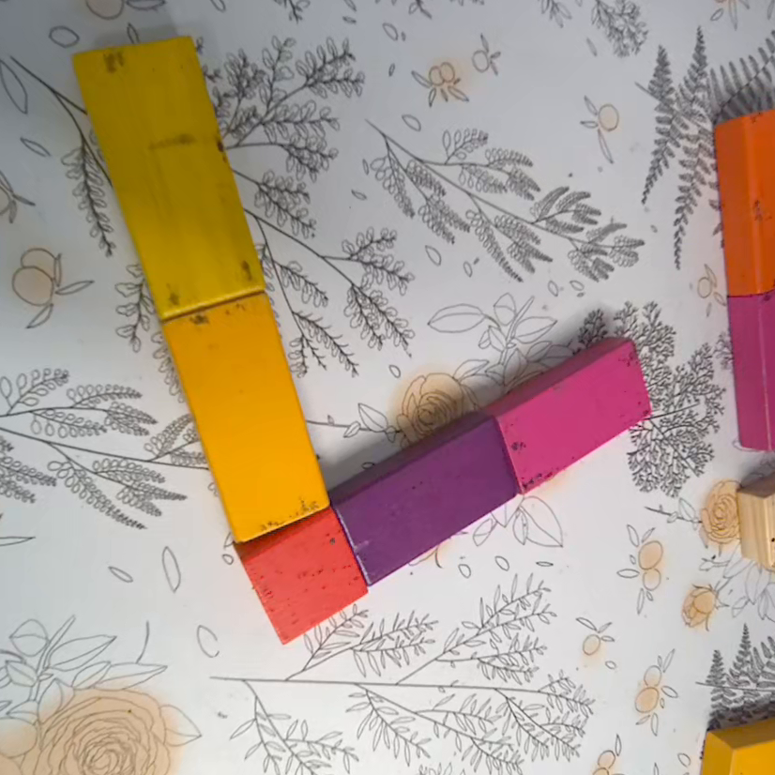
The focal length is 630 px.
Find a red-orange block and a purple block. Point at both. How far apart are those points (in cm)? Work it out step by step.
Red-orange block: pixel (303, 569), depth: about 18.8 cm
Purple block: pixel (448, 479), depth: about 20.3 cm
Offset in the image plane: about 5.1 cm
Depth offset = 20.3 - 18.8 = 1.5 cm
Straight-line distance = sqrt(offset in the image plane^2 + depth offset^2) = sqrt(5.1^2 + 1.5^2) = 5.3 cm
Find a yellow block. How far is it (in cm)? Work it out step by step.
Position in the image: (147, 100)
Opposite edges: (115, 189), (225, 156)
Apparent size = sqrt((225 - 115)^2 + (189 - 156)^2) = 115 px
Real size: about 2.8 cm
Depth = focal length * real size / apparent size = 630 * 2.8 / 115 = 15.3 cm
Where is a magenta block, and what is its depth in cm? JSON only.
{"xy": [772, 319], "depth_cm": 24.7}
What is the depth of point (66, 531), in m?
0.175
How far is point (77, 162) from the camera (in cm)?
16.3
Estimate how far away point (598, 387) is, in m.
0.220
